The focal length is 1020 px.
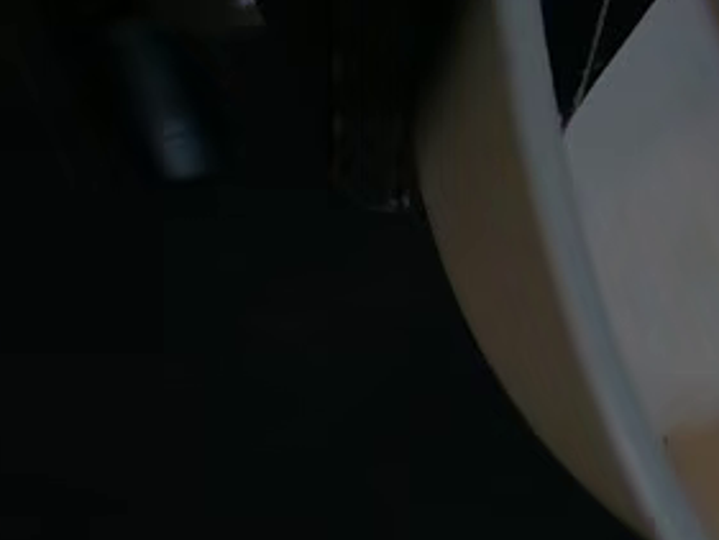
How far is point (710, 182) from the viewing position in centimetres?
13.8

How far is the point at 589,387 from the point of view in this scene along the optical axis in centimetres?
6.6

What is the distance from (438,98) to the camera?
0.075m

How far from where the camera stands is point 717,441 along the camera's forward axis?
132mm

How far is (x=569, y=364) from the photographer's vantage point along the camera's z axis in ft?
0.223

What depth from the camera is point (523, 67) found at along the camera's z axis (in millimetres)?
64

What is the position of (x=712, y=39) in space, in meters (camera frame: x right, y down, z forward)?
(0.046, -0.030, 0.137)

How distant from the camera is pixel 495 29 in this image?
0.064 metres

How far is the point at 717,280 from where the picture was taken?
5.42 inches

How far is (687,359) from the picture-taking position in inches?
5.28

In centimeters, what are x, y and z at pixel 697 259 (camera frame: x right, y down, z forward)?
(4.5, -0.1, 13.7)
